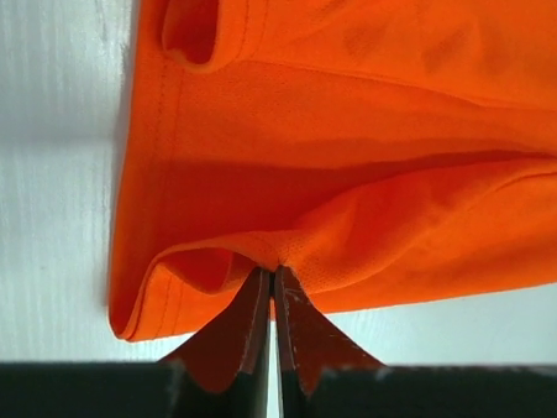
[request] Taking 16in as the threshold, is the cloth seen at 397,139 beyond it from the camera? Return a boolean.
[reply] false
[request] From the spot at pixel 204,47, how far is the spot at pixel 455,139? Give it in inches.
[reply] approx. 6in
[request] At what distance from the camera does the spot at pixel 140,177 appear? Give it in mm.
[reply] approx. 176mm
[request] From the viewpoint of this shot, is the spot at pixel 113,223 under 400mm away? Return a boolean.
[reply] true
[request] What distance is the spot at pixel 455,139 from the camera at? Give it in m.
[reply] approx. 0.25m
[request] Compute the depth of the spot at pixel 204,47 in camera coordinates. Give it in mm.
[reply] approx. 152mm
